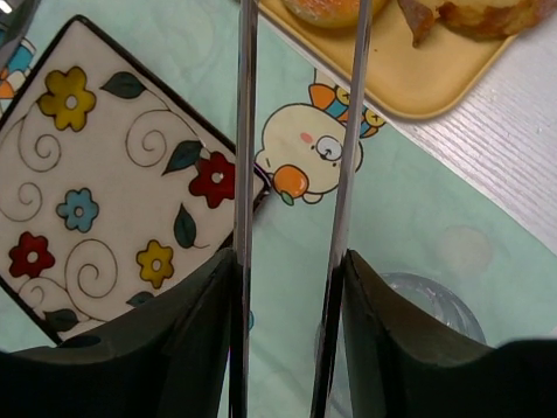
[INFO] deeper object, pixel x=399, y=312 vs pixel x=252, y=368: pixel x=252, y=368
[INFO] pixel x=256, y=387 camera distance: 33 centimetres
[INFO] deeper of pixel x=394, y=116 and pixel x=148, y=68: pixel x=148, y=68
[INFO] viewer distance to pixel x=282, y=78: 32 centimetres
